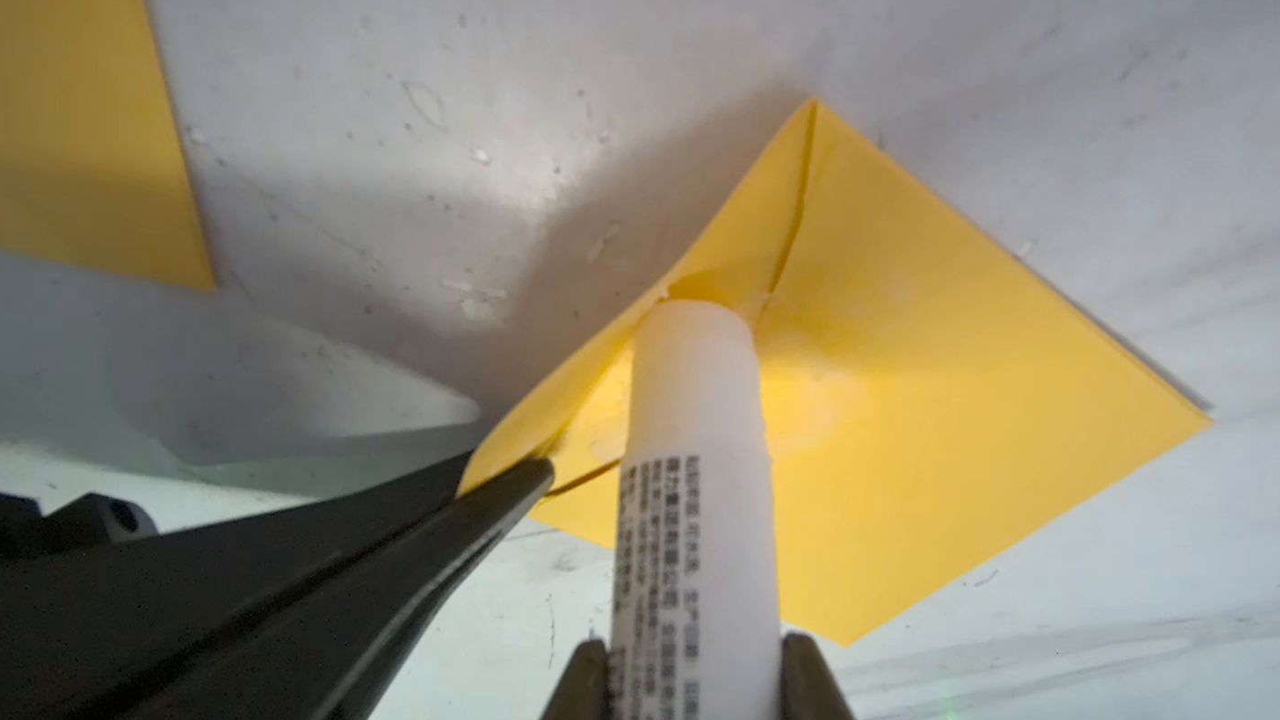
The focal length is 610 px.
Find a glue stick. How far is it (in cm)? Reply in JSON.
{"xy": [697, 470], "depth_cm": 9.0}
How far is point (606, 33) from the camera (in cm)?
8.4
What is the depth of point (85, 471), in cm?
14.1
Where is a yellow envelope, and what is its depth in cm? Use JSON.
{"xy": [960, 398], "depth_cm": 12.5}
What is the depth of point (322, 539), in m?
0.097
